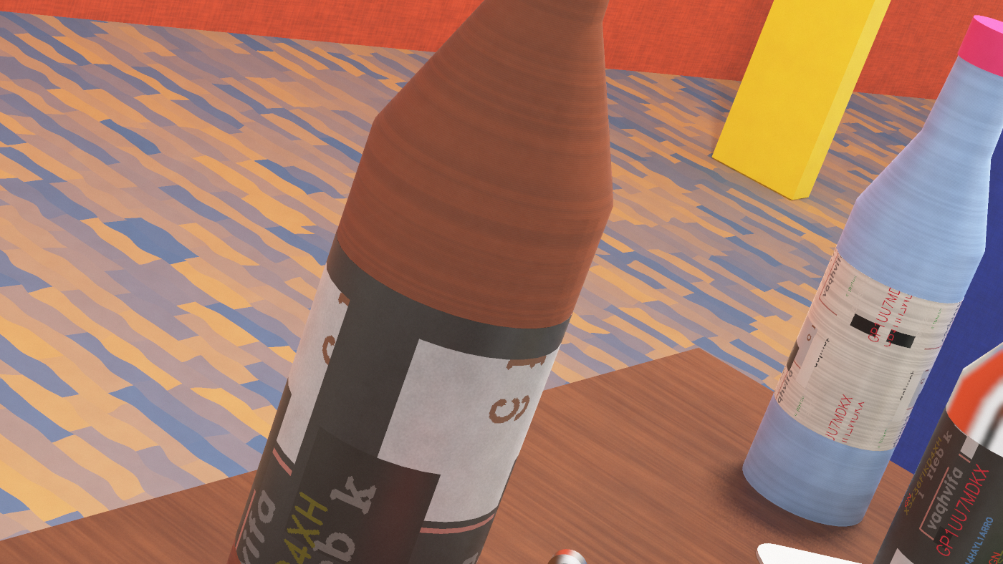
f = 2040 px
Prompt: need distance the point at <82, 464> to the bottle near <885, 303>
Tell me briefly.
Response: Best guess: 1.43m.

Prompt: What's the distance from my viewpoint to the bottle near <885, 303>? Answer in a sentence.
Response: That's 0.88m.

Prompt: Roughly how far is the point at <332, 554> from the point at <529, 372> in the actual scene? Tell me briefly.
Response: roughly 0.08m

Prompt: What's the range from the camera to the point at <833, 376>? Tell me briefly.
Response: Roughly 0.90m from the viewpoint.

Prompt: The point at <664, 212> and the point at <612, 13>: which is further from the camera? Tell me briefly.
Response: Probably the point at <612, 13>.

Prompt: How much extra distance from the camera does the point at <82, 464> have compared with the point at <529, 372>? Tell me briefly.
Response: Something like 1.55m.

